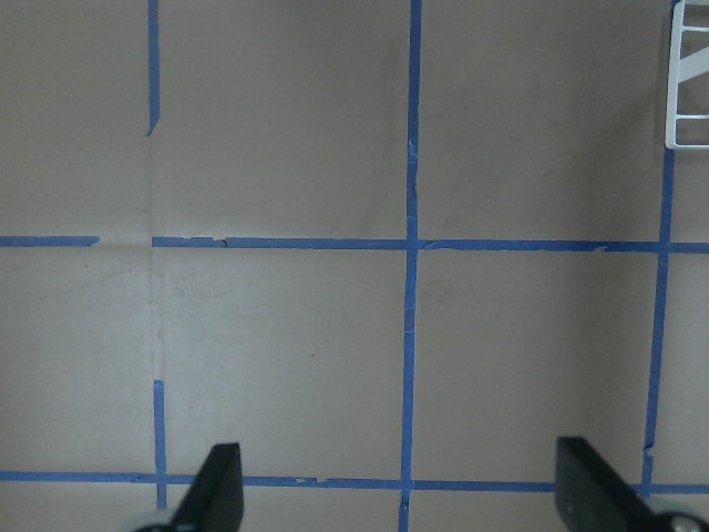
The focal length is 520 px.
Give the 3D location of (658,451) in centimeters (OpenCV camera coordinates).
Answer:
(29.8, 18.3, 50.6)

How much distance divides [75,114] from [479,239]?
1.313ft

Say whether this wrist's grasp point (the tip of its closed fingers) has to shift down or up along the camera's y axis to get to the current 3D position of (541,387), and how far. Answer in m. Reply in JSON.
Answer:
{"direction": "down", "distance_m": 0.061}

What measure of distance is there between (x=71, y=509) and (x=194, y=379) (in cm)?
19.1

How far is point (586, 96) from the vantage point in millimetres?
476

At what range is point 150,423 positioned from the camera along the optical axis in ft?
1.687

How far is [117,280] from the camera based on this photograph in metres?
0.501

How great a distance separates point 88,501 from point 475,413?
1.322 feet

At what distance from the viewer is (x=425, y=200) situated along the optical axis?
0.488 m

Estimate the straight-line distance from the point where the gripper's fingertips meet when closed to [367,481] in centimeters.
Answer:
38.9

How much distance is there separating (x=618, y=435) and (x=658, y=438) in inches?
1.56

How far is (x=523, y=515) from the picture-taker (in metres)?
0.516

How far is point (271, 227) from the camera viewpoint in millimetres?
493

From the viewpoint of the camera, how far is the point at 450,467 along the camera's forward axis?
51.2 centimetres

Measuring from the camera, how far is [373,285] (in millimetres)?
497

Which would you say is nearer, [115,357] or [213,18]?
[213,18]

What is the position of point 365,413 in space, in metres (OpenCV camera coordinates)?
(0.008, 0.146, 0.509)

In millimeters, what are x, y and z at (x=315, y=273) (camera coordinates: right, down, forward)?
(-40, 7, 497)

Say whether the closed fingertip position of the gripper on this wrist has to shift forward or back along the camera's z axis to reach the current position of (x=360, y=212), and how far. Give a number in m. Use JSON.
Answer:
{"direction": "forward", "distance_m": 0.330}

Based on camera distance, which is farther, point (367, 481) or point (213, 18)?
point (367, 481)

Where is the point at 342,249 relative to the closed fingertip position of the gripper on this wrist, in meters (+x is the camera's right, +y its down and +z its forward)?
(-0.025, -0.073, 0.334)

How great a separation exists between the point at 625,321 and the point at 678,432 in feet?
0.410

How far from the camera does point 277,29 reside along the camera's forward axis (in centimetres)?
47.5

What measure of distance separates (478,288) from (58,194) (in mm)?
413
